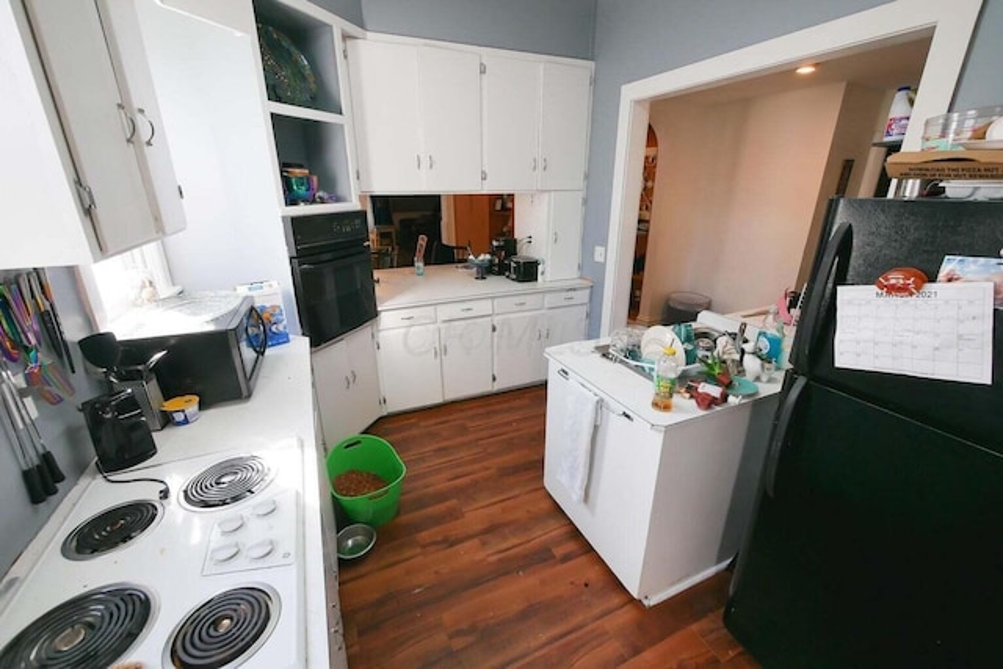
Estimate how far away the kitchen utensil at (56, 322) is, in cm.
110.4
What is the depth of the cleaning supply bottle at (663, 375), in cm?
140.9
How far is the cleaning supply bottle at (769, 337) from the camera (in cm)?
165.8
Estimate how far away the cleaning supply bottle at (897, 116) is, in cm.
150.1
